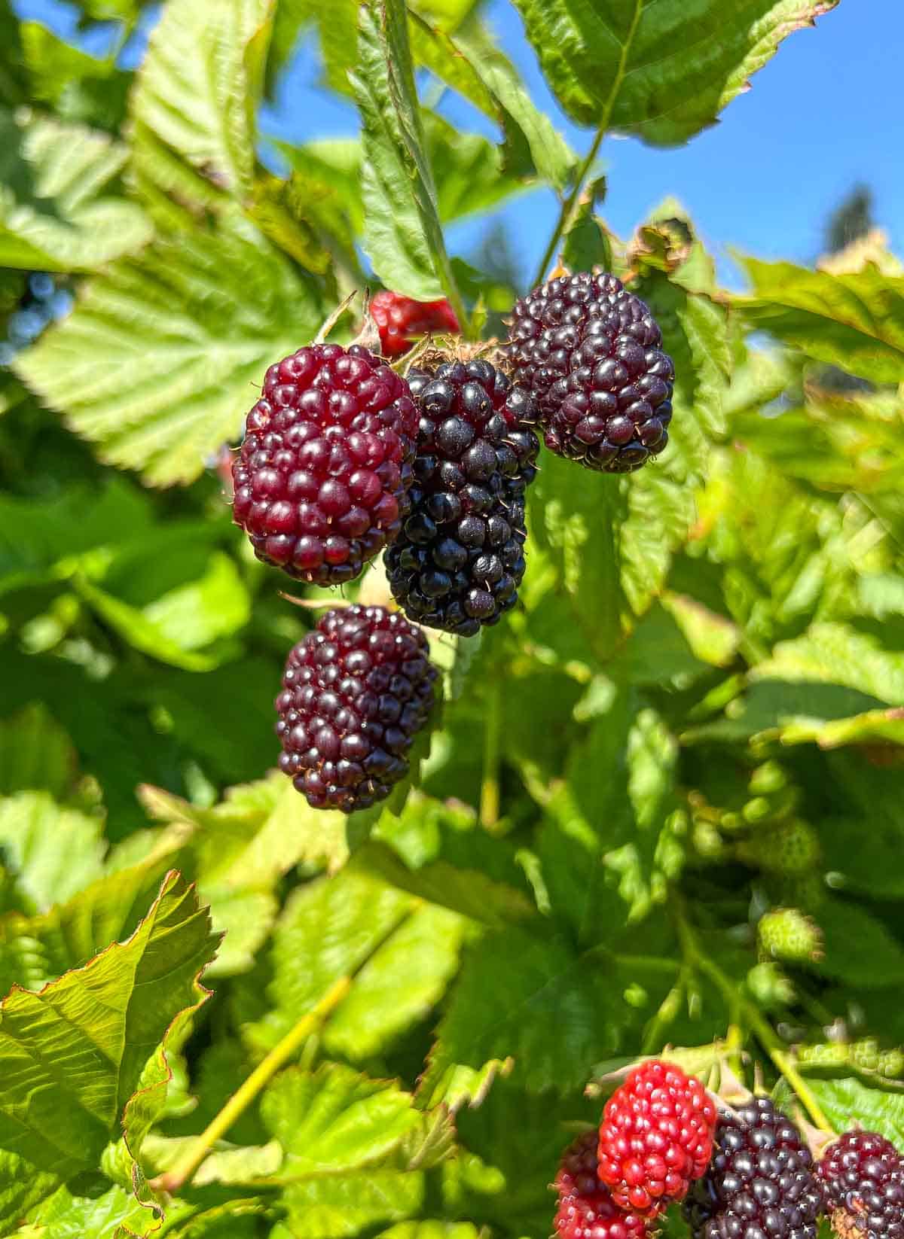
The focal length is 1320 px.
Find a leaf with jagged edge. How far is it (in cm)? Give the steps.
Location: (172, 349)
Edges: (68, 421), (289, 266)
Apparent span = sqrt((289 - 68)^2 + (421 - 266)^2) = 270 px
Real span ≈ 4.4 cm
Distance = focal length * real span / apparent span = 1320 * 4.4 / 270 = 21.5 cm
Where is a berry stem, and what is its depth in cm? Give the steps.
Location: (749, 1018)
Edges: (673, 899), (831, 1129)
Apparent span = sqrt((831 - 673)^2 + (1129 - 899)^2) = 279 px
Real span ≈ 4.4 cm
Distance = focal length * real span / apparent span = 1320 * 4.4 / 279 = 20.8 cm
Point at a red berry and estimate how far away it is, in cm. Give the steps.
Location: (326, 464)
Edges: (304, 580), (353, 345)
Apparent span = sqrt((353 - 304)^2 + (580 - 345)^2) = 240 px
Real span ≈ 2.7 cm
Distance = focal length * real span / apparent span = 1320 * 2.7 / 240 = 14.9 cm
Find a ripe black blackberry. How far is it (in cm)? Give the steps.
Location: (465, 500)
Edges: (450, 631), (480, 360)
Apparent span = sqrt((480 - 450)^2 + (631 - 360)^2) = 273 px
Real span ≈ 3.2 cm
Distance = focal length * real span / apparent span = 1320 * 3.2 / 273 = 15.5 cm
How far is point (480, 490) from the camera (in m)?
0.155
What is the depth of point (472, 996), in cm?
20.0
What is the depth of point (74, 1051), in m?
0.175
